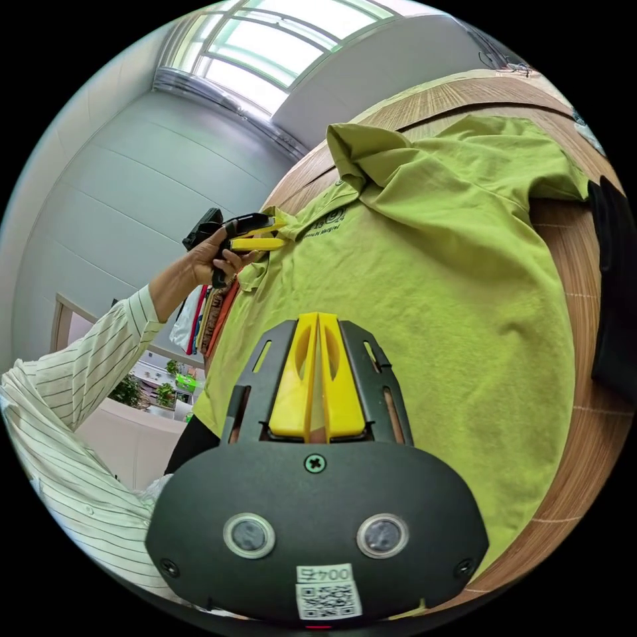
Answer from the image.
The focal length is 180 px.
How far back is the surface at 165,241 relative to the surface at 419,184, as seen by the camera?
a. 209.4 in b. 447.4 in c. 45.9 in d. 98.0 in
c.
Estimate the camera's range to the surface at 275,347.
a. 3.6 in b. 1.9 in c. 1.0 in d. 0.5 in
a.
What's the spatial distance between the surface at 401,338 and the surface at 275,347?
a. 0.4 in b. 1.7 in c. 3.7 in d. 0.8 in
c.
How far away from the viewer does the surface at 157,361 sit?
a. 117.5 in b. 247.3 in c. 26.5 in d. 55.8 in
a.
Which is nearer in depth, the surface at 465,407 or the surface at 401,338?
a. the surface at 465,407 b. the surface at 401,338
a.
